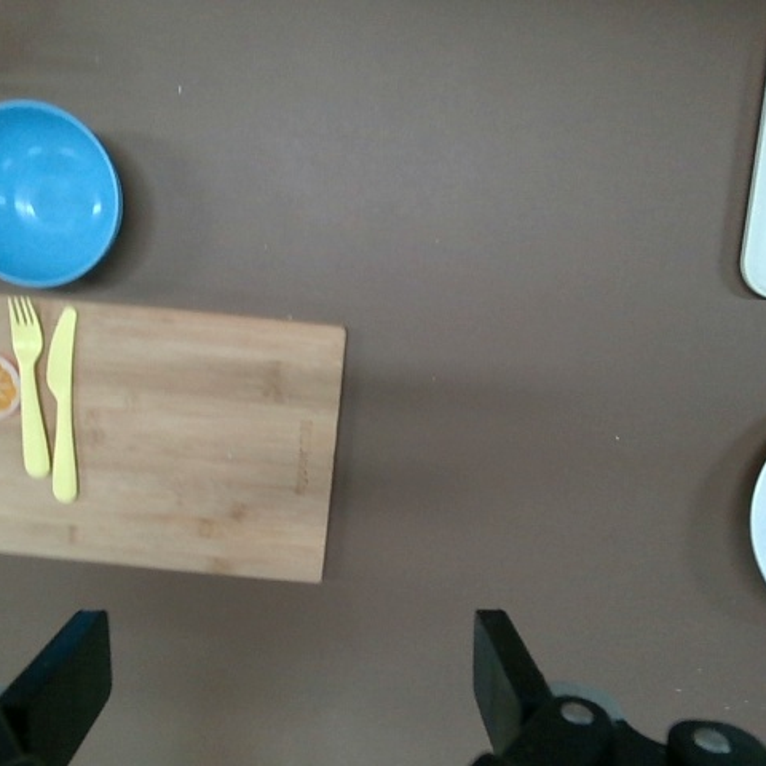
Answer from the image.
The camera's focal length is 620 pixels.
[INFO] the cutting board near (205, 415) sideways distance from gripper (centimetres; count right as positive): -10.1
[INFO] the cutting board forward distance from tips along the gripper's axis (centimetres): 37.9
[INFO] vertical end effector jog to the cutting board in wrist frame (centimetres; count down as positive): -0.7
